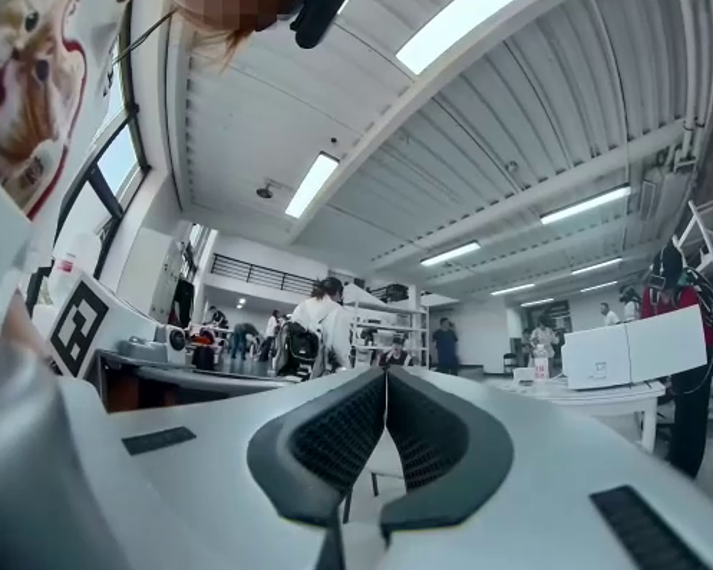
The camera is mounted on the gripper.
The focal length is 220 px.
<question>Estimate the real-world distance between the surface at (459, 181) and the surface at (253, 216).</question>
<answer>330 centimetres</answer>
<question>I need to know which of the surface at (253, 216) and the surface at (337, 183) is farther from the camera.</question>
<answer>the surface at (253, 216)</answer>
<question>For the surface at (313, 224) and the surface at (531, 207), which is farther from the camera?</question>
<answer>the surface at (313, 224)</answer>
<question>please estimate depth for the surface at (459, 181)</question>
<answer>223 centimetres</answer>
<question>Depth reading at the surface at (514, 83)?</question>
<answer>100 centimetres</answer>
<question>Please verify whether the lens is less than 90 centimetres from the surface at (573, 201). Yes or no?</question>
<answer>no</answer>
